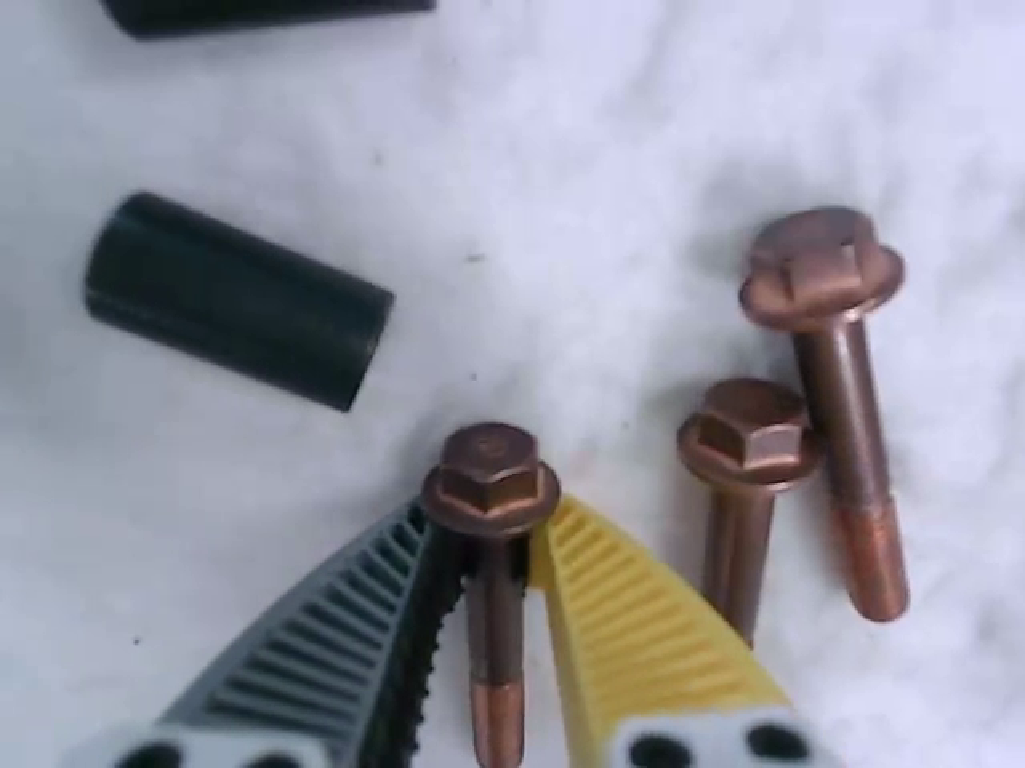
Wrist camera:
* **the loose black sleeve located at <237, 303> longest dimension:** 42 mm
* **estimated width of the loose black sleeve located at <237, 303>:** 20 mm
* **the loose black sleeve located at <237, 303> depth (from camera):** 106 mm
